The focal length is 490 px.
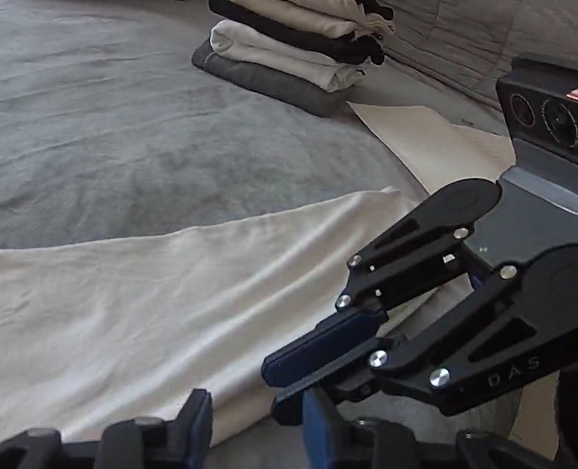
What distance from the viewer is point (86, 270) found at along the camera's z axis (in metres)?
0.25

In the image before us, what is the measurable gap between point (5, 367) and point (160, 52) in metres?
0.54

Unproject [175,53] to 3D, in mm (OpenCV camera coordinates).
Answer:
(-154, -254, 639)

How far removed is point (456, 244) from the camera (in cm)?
21.5

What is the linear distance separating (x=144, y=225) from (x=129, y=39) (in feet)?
1.51

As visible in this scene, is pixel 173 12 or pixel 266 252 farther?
pixel 173 12

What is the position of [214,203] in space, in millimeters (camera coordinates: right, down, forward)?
(-53, -23, 352)

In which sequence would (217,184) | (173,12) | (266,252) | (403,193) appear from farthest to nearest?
(173,12), (403,193), (217,184), (266,252)

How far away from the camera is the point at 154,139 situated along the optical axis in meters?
0.41

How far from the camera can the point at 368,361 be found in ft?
0.61

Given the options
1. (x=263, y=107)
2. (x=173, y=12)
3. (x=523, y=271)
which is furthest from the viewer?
(x=173, y=12)

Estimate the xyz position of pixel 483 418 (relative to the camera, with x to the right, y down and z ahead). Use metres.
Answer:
(0.115, 0.104, 0.256)

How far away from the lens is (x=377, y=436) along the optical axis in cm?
10.0

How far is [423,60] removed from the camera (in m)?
0.88

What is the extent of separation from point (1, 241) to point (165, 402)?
14.8 cm

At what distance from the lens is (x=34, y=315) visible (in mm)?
217

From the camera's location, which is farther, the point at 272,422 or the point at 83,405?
the point at 272,422

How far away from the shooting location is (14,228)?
0.882ft

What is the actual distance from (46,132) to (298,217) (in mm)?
225

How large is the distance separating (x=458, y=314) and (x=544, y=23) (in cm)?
81.9

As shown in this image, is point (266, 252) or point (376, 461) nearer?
point (376, 461)

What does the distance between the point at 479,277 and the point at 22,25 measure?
2.366 ft

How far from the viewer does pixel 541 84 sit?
0.608ft
